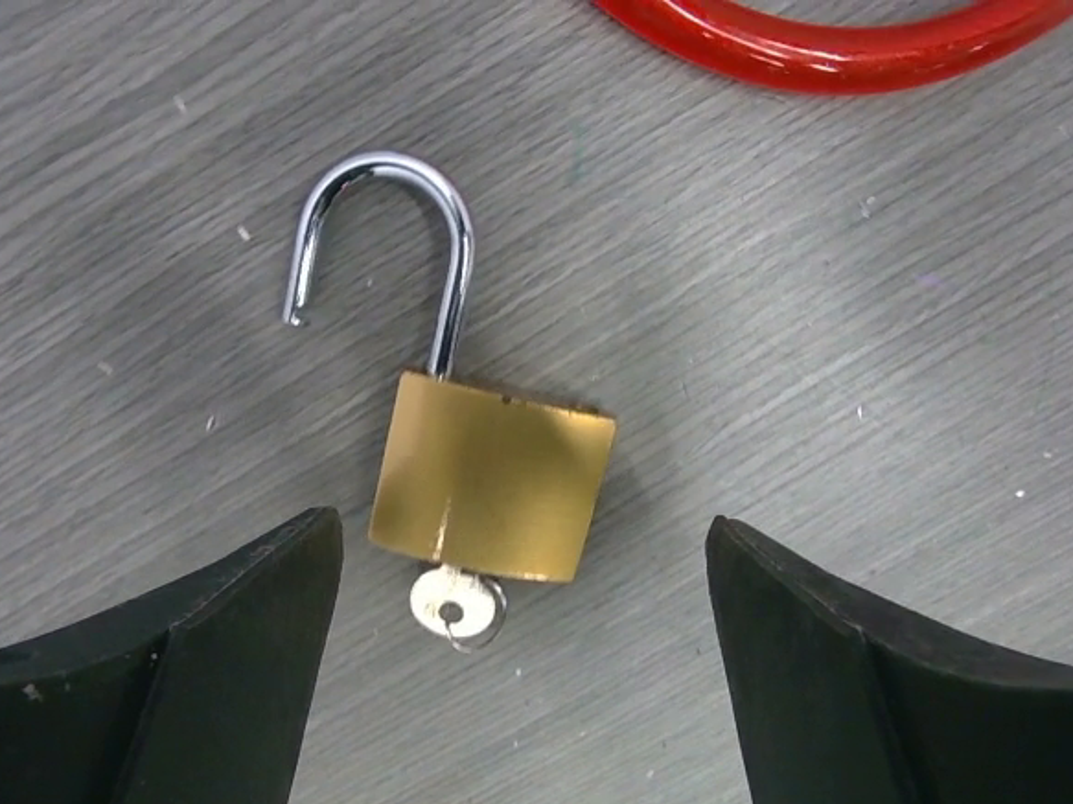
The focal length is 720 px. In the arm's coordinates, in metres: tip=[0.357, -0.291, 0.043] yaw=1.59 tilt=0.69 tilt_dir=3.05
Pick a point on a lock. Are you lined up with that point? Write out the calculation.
Lock: pixel (492, 470)
Going straight down, the gripper lands at: (518, 516)
Error right in the image ≈ -0.006 m
Error up in the image ≈ 0.010 m
Image right, in the arm's axes = (cos(yaw), sin(yaw)) = (cos(1.59), sin(1.59)) = (-0.019, 1.000)
Image up, in the arm's axes = (-sin(yaw), cos(yaw)) = (-1.000, -0.019)
Move = error right × image right + error up × image up = -0.006 × (-0.019, 1.000) + 0.010 × (-1.000, -0.019) = (-0.010, -0.006) m
New position = tip + move = (0.357, -0.291) + (-0.010, -0.006) = (0.347, -0.297) m
Length of the move = √((-0.010)² + (-0.006)²) = 0.012 m
Lined up (within 0.02 m)? 0.012 < 0.02, so yes
